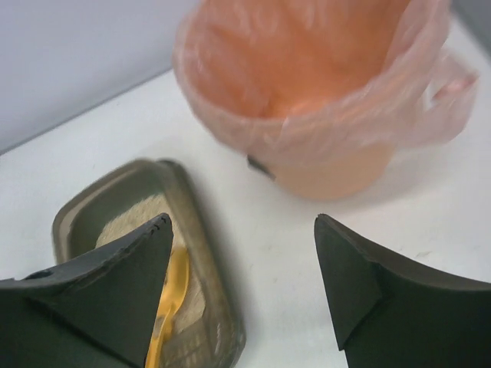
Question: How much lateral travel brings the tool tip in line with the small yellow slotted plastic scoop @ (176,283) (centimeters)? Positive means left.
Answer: +9.7

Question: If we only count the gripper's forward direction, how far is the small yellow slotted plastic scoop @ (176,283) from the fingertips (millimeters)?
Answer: 79

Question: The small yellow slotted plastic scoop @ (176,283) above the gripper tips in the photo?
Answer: no

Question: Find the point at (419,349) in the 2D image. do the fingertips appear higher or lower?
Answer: higher

